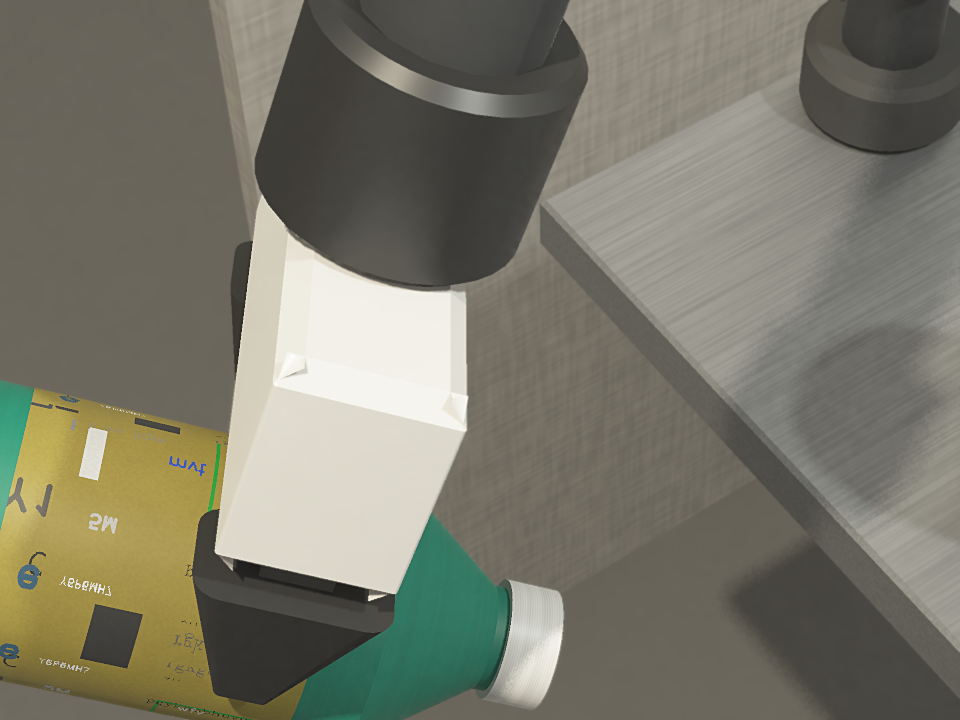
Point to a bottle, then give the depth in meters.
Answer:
[133, 596], 0.480 meters

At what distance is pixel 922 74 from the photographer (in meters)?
0.852

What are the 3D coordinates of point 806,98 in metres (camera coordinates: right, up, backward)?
(0.133, 0.107, -0.880)

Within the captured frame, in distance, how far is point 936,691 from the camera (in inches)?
64.64

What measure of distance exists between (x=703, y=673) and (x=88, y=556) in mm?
1224

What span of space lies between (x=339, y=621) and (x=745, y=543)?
131.3cm

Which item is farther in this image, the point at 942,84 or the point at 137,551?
the point at 942,84

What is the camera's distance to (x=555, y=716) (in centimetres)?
163.9

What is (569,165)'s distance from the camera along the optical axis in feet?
4.341

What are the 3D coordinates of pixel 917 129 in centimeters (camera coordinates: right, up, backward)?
(17.5, 9.2, -86.2)

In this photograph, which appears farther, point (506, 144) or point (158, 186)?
point (158, 186)

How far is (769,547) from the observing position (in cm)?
172.6

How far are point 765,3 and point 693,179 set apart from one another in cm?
48.9

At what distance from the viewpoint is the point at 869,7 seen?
83.5cm

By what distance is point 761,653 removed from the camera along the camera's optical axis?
1667 millimetres

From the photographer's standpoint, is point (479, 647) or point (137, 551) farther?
point (479, 647)

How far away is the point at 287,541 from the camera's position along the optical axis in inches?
16.84
